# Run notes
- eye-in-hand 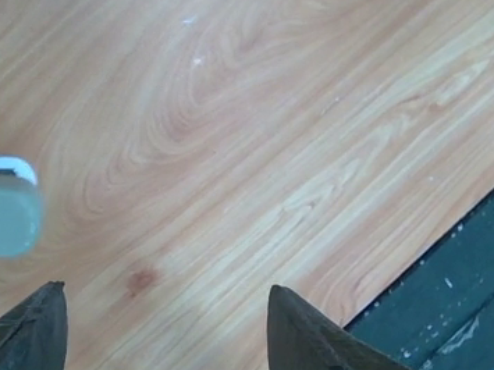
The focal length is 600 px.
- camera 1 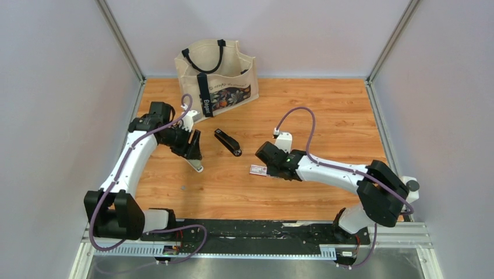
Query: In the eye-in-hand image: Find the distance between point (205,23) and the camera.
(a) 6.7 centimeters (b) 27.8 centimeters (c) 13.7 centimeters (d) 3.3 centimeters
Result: b
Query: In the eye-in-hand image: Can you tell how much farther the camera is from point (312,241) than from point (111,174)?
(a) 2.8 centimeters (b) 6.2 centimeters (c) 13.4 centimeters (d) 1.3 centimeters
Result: b
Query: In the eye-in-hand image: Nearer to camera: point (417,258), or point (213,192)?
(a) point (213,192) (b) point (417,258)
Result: a
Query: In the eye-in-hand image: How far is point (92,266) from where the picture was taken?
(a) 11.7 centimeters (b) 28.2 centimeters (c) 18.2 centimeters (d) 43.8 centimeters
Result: b
